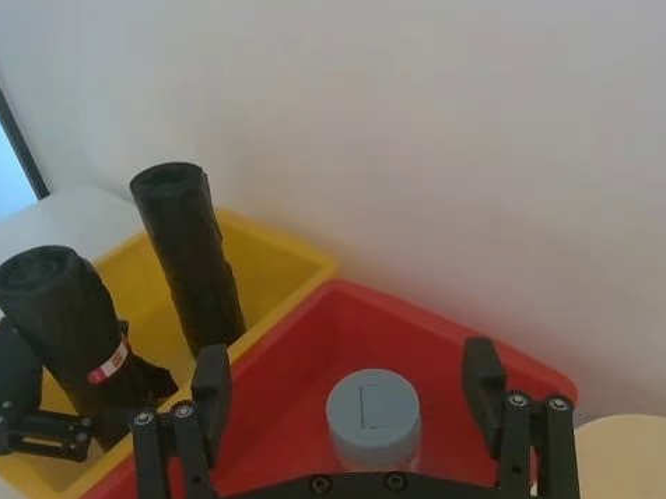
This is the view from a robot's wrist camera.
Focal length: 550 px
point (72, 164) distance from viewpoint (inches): 30.0
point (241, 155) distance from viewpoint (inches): 18.9
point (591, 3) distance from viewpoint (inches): 9.6
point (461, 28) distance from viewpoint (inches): 11.4
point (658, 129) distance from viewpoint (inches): 9.9
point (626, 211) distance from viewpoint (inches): 11.0
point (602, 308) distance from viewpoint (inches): 12.6
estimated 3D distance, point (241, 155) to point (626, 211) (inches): 12.2
